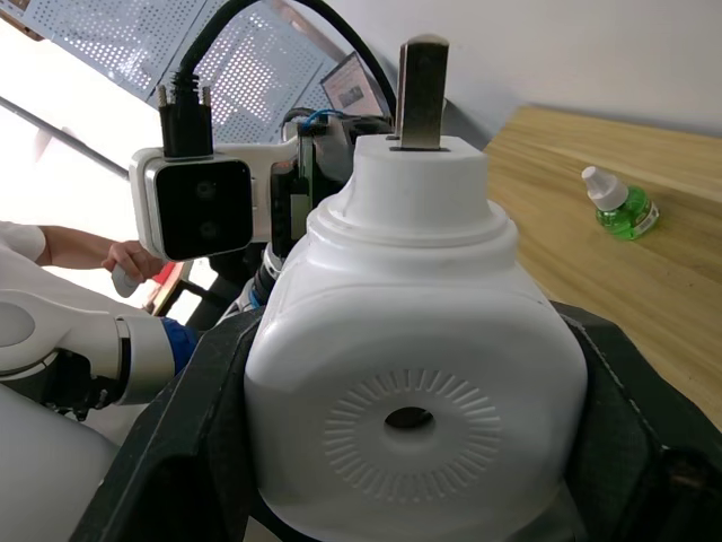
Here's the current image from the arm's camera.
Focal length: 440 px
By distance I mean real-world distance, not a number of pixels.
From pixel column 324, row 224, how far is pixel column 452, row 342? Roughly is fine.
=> 28 mm
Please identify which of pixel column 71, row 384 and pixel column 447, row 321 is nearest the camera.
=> pixel column 447, row 321
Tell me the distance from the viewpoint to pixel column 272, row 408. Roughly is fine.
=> 68 mm
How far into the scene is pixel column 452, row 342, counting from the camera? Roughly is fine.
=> 64 mm
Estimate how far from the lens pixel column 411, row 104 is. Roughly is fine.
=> 70 mm
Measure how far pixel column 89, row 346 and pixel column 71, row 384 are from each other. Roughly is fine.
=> 27 mm
